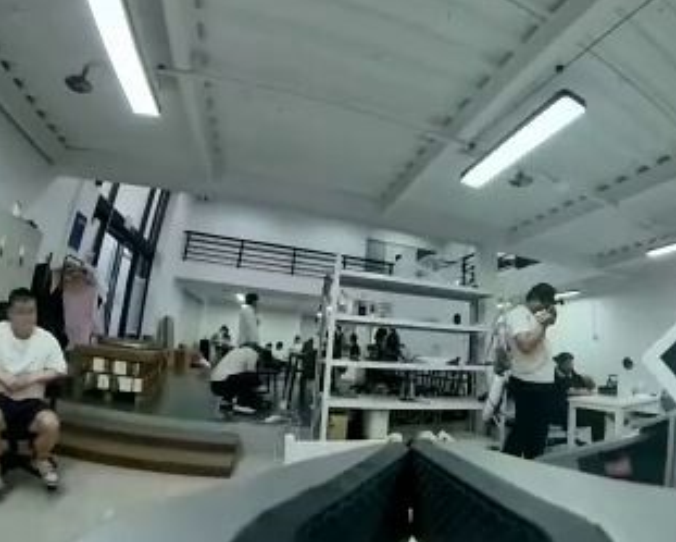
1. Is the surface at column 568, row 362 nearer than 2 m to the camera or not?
No
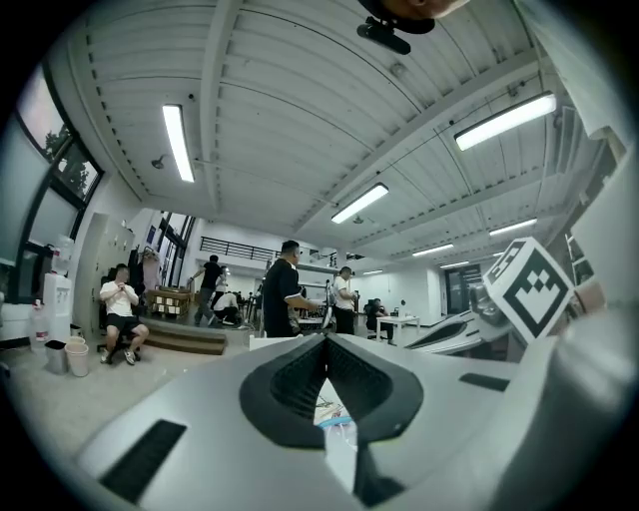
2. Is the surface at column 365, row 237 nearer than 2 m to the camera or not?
No
